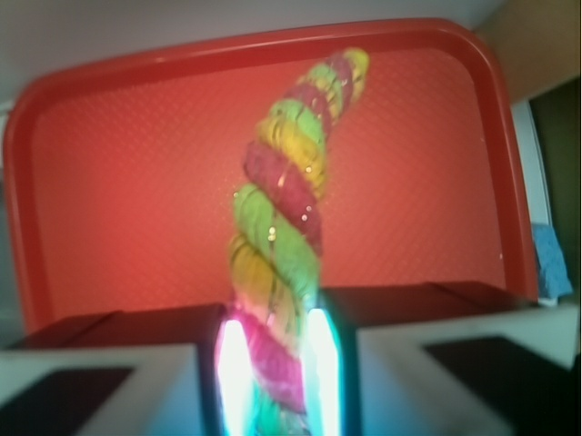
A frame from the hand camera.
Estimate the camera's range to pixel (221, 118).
22.5cm

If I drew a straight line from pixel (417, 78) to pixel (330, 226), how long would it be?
13.6cm

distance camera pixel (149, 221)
22.4cm

